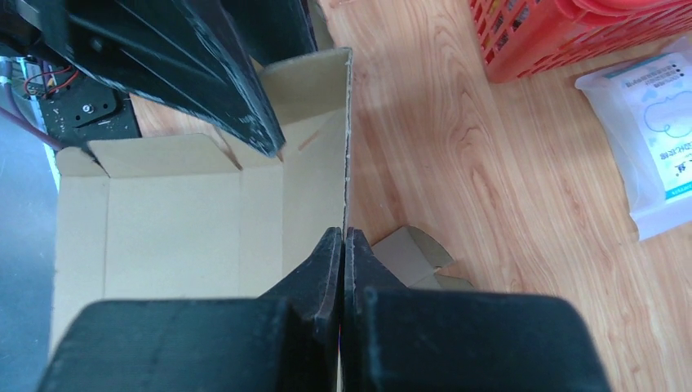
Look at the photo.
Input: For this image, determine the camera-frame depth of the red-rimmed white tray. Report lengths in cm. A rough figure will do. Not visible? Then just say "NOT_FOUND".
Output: NOT_FOUND
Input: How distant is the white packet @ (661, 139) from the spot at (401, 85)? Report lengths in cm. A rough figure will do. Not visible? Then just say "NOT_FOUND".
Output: Somewhere around 24 cm.
